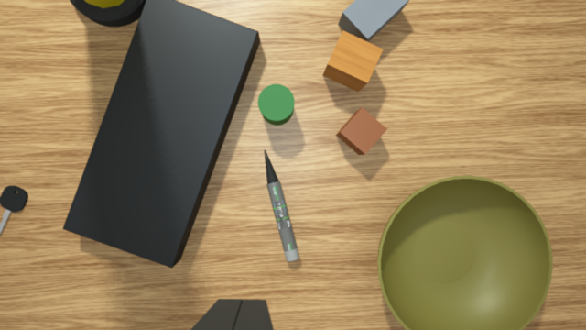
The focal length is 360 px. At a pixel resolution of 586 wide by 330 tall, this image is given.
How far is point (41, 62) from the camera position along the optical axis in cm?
39.4

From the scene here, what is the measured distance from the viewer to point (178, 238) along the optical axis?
367mm

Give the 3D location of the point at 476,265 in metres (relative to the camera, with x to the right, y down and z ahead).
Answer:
(0.205, 0.112, 0.402)

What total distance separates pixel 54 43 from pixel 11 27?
4.9cm

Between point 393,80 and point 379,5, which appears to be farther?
point 393,80

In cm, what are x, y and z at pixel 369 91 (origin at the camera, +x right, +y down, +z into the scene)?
(8.5, -8.2, 40.2)

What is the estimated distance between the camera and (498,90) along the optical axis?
405 mm

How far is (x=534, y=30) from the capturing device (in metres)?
0.405

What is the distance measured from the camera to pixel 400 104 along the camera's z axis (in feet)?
1.322

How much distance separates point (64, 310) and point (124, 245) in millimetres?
117

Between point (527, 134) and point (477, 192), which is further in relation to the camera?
point (527, 134)

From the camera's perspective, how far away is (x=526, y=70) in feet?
1.331

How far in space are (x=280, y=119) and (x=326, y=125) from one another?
0.068m

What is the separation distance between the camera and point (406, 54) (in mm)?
403

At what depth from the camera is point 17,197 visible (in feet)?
1.285

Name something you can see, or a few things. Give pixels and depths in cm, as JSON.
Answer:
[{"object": "key", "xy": [12, 203], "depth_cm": 39.1}, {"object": "bowl", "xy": [464, 258], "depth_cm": 40.2}, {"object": "marker", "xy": [281, 213], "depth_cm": 38.5}, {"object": "box", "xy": [163, 131], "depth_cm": 36.6}, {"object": "block", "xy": [361, 131], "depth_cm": 36.8}, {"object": "cylinder", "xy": [276, 104], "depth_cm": 35.5}]

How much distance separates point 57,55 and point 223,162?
0.217m

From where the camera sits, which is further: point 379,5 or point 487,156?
point 487,156
